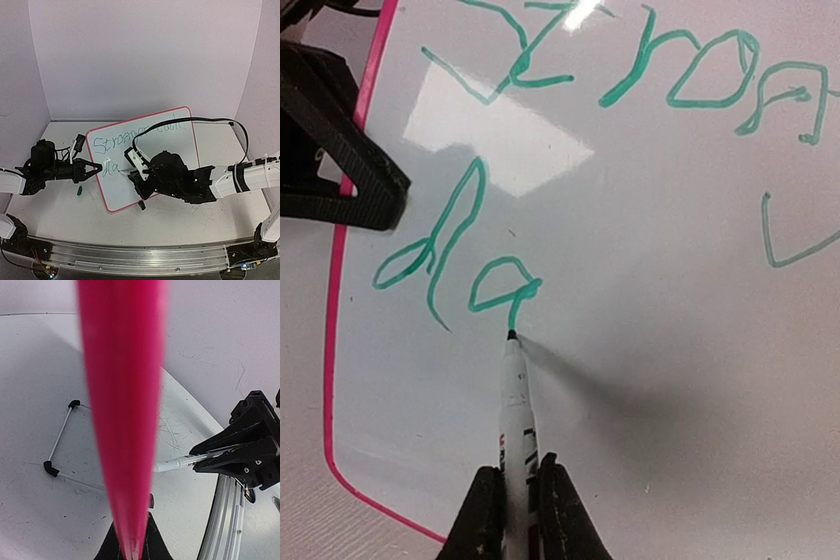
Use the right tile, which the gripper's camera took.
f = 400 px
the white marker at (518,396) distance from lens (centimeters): 10.7
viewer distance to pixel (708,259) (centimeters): 11.3
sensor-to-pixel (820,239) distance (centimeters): 10.4
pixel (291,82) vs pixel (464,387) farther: pixel (464,387)
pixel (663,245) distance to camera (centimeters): 11.4
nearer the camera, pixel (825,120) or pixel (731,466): pixel (825,120)
